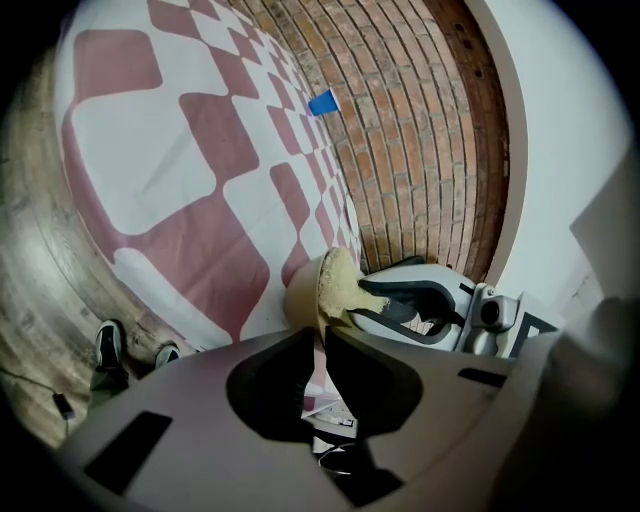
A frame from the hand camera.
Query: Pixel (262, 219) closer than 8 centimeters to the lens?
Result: No.
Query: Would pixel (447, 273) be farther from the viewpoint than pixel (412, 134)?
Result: No.
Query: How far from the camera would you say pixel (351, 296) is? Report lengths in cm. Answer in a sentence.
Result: The z-distance from the camera to pixel (351, 296) is 14.3 centimeters.
